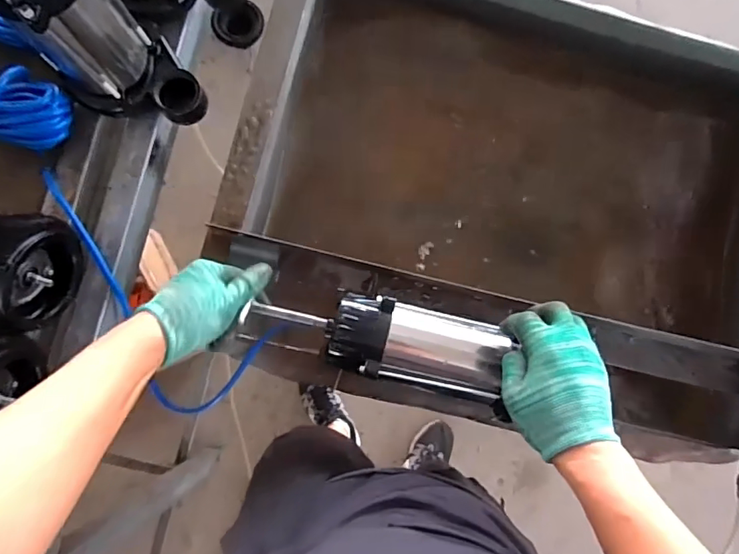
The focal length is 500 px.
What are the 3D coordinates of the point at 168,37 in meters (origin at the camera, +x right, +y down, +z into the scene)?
(-0.250, -0.298, 0.654)

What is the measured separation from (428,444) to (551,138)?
2.926ft

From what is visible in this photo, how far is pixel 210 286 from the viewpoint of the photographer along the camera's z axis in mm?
498

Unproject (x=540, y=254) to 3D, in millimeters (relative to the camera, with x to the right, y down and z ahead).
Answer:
(259, -34, 737)

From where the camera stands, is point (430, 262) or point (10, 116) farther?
point (430, 262)

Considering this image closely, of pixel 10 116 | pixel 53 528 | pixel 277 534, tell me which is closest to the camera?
pixel 53 528

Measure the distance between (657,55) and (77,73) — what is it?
750 mm

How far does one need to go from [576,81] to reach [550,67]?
46 mm

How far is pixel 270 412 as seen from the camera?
144.6cm

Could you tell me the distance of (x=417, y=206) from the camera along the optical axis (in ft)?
2.44

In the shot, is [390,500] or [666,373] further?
[666,373]

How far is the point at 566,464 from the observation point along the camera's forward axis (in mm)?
398

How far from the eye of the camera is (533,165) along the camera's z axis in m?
0.73

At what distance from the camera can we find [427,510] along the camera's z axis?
16.97 inches

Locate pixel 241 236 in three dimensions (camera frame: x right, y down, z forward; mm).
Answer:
(-149, -47, 598)

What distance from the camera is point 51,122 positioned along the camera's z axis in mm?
602

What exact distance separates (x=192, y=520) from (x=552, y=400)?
123.5cm

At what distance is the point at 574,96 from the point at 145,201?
631 millimetres

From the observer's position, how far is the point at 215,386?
1.35 m

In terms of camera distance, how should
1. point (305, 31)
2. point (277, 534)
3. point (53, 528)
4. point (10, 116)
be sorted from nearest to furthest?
point (53, 528) < point (277, 534) < point (10, 116) < point (305, 31)

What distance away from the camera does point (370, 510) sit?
0.43 meters

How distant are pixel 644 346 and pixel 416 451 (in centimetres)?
83.1

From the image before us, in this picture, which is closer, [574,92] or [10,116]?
[10,116]
